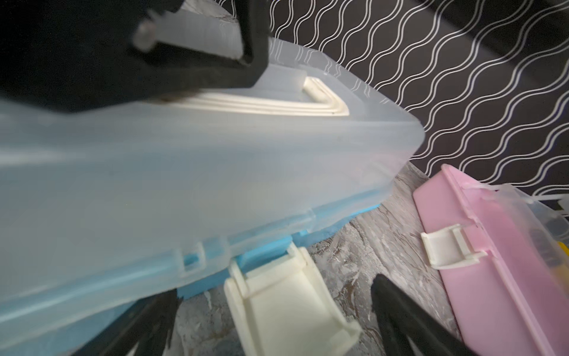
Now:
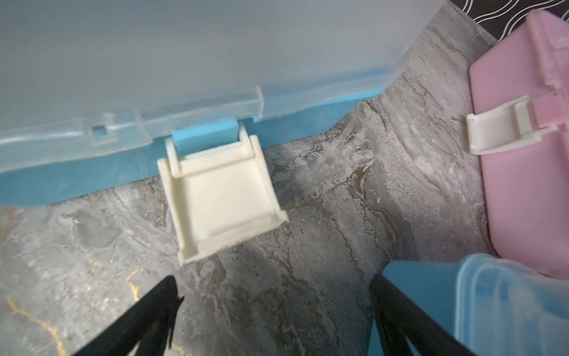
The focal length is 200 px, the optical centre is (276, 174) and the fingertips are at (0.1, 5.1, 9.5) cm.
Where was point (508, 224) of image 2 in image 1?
[480, 341]
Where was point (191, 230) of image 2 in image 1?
out of view
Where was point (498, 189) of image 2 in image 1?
[461, 303]
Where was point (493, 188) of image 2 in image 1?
[457, 302]
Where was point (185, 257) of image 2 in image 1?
out of view
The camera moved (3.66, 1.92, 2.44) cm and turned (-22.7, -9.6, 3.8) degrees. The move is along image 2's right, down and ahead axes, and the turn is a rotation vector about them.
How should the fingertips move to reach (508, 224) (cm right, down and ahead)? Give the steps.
In image 1: (480, 341)
Lens distortion: small, but non-square pixels can throw off triangulation
Depth by eye ≈ 19.4 cm
Right of the camera ≈ 22.7 cm
Down from the camera ≈ 4.6 cm
Offset = (right, down, depth) − fingertips = (22.7, 4.6, 19.4) − (0.1, 5.1, 9.5) = (22.6, -0.5, 9.9) cm
Between the fingers? no
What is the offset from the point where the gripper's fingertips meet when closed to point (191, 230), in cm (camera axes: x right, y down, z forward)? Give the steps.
In image 1: out of view, so can't triangulate
Depth by eye ≈ 9.6 cm
Right of the camera ≈ -4.1 cm
Down from the camera ≈ 2.5 cm
Offset = (right, down, depth) − fingertips = (-4.1, 2.5, 9.6) − (0.1, 5.1, 9.5) = (-4.2, -2.6, 0.1) cm
Between the fingers? no
